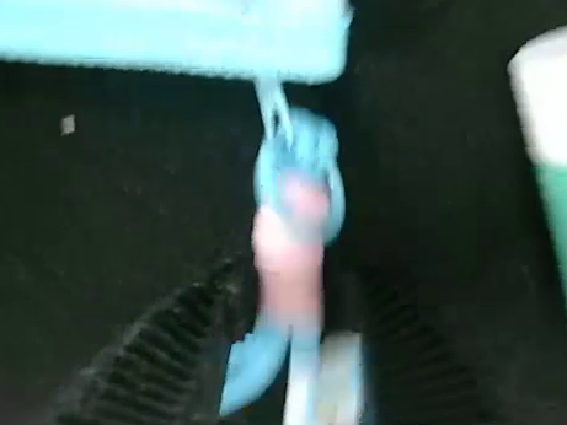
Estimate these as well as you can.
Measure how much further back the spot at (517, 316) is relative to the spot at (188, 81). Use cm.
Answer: 2.7 centimeters
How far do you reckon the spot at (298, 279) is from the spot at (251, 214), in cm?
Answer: 2.4 centimeters
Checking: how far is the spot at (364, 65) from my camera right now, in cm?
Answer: 12.1 centimeters
